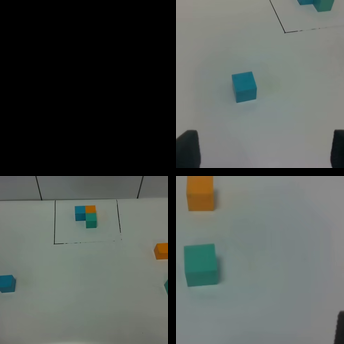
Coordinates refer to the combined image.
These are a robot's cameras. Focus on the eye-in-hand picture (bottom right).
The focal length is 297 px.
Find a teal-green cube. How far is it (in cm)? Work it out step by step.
Position in the image: (201, 265)
Edges: (199, 245), (202, 285)
Span in the image = √((202 - 199)² + (285 - 245)²) = 40 px
Actual span ≈ 5.4 cm
Depth = focal length × actual span / span in the image = 297 × 5.4 / 40 = 40.1 cm
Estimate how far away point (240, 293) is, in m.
0.393
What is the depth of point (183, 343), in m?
0.354
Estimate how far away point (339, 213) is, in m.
0.477
